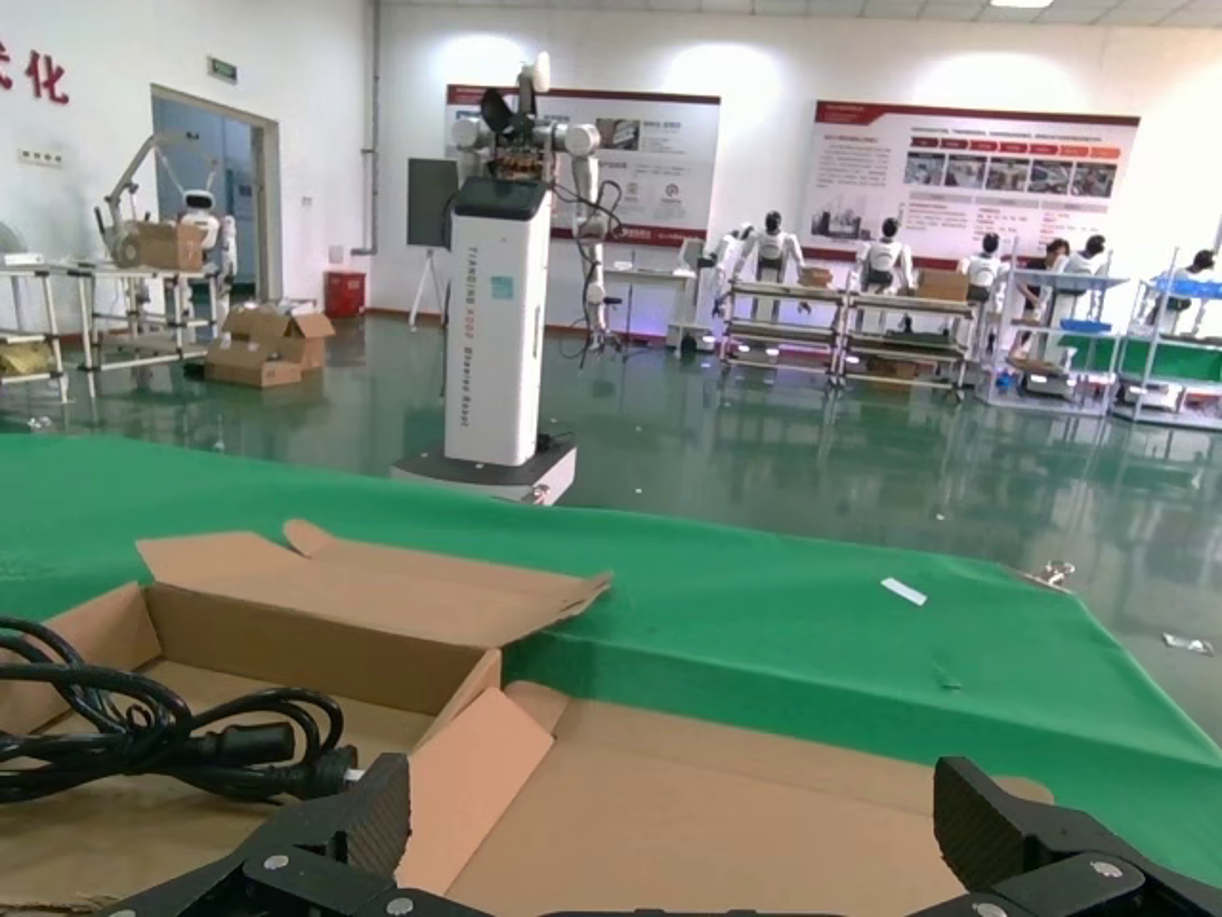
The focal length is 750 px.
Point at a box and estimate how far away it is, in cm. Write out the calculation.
Pixel: (940, 285)
Edges: (920, 282), (967, 287)
Size in pixels = √((967 − 920)² + (287 − 282)²) = 47 px
Physical size ≈ 34.2 cm
Depth = focal length × physical size ÷ size in pixels = 750 × 34.2 ÷ 47 = 545.7 cm
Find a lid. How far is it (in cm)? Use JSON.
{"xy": [430, 597], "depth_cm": 57.3}
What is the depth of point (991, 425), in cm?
493.1
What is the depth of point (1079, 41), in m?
5.58
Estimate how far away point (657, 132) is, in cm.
619.7
